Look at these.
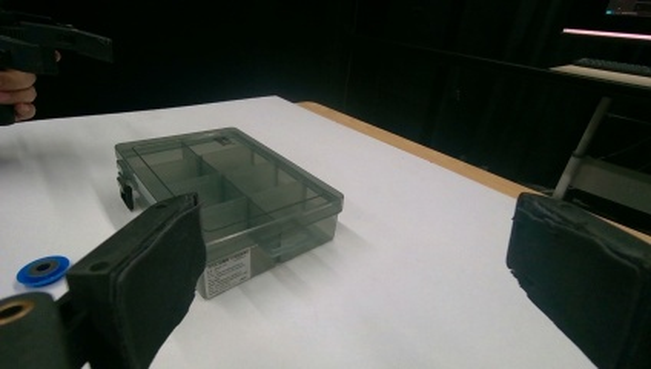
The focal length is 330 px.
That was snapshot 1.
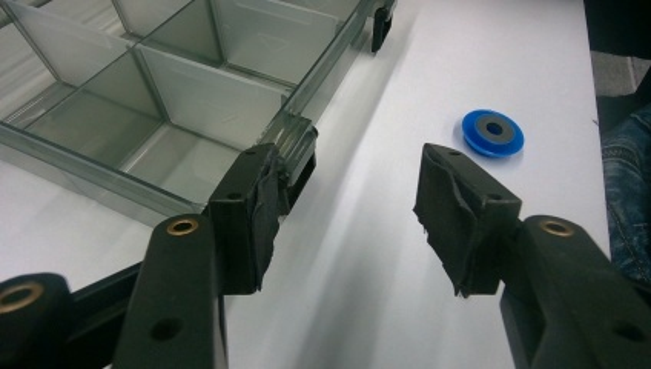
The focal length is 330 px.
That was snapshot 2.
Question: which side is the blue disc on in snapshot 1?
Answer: Left

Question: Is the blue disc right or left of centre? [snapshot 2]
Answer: Right

